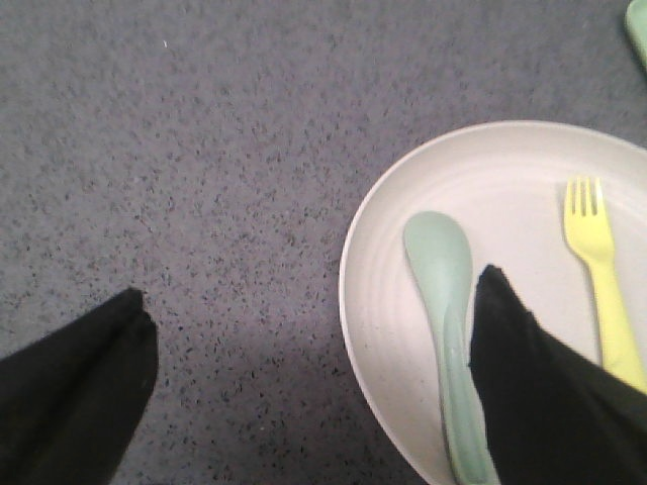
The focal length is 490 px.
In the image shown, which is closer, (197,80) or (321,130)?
(321,130)

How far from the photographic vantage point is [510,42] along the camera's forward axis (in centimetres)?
38.1

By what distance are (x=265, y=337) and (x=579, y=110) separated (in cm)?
26.4

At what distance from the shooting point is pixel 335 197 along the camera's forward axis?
31.1 centimetres

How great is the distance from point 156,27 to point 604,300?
36.4 centimetres

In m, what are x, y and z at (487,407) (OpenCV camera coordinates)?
(0.033, 0.038, 0.101)

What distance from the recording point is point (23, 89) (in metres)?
0.36

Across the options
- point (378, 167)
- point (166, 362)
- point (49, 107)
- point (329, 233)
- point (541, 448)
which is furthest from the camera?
point (49, 107)

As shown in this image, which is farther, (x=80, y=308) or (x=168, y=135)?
(x=168, y=135)

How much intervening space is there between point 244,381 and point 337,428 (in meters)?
0.05

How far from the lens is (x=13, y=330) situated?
0.27 m

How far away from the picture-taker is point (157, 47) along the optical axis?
1.246ft

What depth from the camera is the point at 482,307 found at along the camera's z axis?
0.11 meters

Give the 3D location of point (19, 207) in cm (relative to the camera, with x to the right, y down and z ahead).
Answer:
(-18.7, -0.8, 30.6)

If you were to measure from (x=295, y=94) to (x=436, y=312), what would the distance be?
18.4cm

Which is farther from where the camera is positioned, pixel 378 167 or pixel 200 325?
pixel 378 167

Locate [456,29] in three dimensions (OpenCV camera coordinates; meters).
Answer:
(0.103, -0.148, 0.389)

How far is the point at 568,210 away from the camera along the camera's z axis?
0.30 m

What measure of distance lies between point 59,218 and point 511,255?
0.27 meters

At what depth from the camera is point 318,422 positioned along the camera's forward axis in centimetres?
24.5

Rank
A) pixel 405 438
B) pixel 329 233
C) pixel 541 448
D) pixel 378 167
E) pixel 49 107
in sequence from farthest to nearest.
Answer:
pixel 49 107 → pixel 378 167 → pixel 329 233 → pixel 405 438 → pixel 541 448

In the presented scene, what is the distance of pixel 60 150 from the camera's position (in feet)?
1.08

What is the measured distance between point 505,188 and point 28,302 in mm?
285
